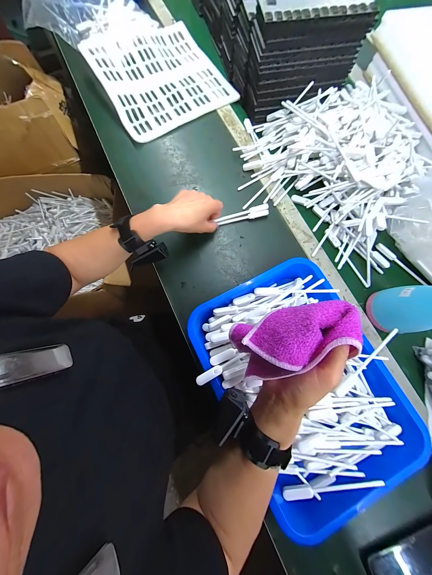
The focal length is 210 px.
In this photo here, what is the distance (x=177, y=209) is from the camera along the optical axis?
0.34 metres

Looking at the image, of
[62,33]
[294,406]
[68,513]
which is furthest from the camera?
[62,33]

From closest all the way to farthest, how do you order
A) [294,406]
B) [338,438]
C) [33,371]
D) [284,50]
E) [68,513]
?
[68,513] → [33,371] → [294,406] → [338,438] → [284,50]

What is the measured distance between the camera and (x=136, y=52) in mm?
508

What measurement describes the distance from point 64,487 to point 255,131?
0.66 metres

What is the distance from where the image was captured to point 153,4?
585 millimetres

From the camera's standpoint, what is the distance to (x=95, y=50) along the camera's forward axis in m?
0.48

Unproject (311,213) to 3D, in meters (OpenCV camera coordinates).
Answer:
(0.214, -0.170, 0.472)

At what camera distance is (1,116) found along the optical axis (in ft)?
1.75

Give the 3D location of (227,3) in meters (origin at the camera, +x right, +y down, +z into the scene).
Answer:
(0.023, -0.622, 0.433)

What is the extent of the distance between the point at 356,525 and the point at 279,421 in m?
0.29

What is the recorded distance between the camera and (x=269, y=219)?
0.46 m

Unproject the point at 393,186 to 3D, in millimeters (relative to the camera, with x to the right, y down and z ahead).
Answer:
(350, -203, 415)

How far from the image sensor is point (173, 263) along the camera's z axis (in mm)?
429

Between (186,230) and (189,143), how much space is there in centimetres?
28.1

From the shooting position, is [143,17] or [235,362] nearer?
[235,362]

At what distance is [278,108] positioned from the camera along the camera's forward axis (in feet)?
1.52

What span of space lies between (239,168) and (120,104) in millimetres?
332

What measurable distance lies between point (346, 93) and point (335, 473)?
733 millimetres

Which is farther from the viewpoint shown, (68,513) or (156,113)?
(156,113)

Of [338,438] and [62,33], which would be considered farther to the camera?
[62,33]

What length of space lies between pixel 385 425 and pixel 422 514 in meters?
0.14

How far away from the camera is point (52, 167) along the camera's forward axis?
69.0 cm
